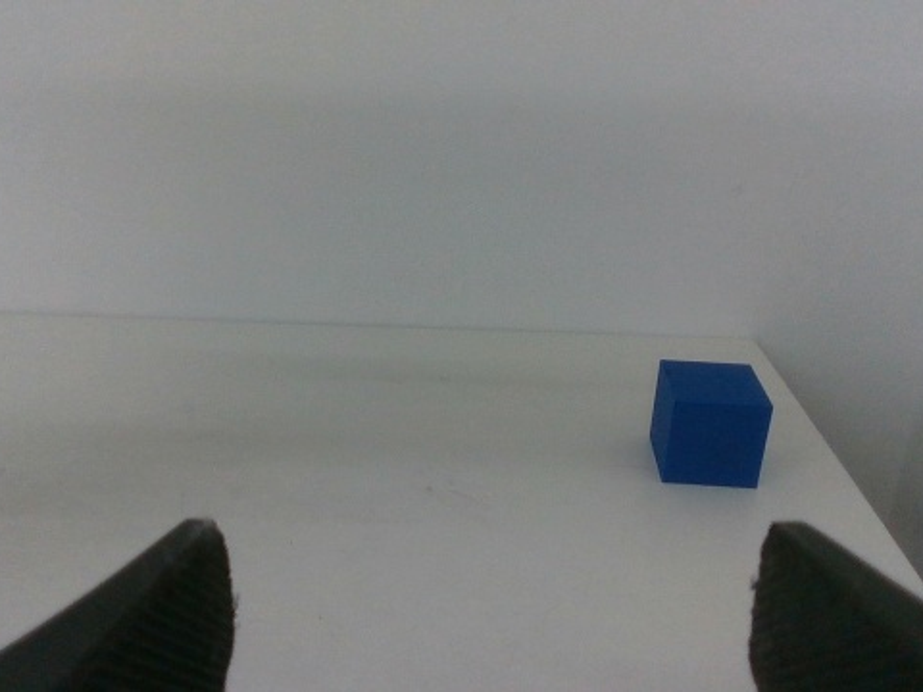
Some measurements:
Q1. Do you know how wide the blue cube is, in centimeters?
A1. 6.2 cm

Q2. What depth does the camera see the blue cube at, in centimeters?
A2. 46.8 cm

